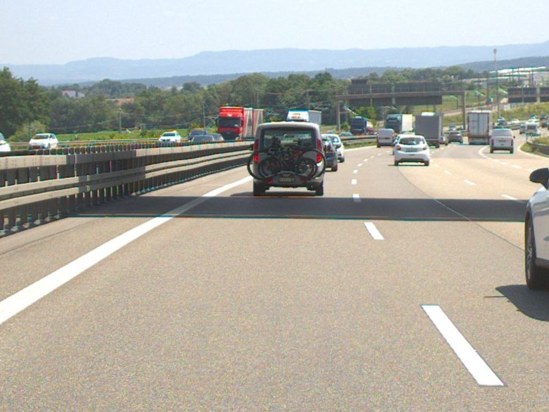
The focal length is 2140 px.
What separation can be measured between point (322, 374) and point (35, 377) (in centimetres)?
180

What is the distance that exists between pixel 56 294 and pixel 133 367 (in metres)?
5.72

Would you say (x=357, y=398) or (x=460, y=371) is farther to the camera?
(x=460, y=371)

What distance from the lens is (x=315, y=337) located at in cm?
1600

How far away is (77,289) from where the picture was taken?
66.8ft

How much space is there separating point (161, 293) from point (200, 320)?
2559mm

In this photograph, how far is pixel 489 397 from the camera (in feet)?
40.5

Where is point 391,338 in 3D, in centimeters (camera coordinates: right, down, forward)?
(87, 98, 1597)

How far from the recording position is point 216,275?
22638mm

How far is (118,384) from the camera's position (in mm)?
12967

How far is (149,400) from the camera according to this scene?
12174mm

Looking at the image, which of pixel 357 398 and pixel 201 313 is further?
pixel 201 313

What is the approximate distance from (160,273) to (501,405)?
35.9 ft

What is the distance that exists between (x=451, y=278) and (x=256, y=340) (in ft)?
24.1

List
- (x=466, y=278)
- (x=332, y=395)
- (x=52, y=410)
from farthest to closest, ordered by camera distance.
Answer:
(x=466, y=278)
(x=332, y=395)
(x=52, y=410)

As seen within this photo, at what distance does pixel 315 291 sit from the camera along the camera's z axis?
20.4 m

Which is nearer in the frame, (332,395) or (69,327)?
(332,395)

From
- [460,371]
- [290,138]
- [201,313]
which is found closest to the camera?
[460,371]

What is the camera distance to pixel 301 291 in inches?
805

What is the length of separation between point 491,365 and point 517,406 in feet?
6.72

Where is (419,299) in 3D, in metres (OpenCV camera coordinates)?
(1.32, 0.85, 19.53)

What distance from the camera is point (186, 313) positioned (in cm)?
1794

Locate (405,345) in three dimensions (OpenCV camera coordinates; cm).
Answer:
(94, 100, 1539)
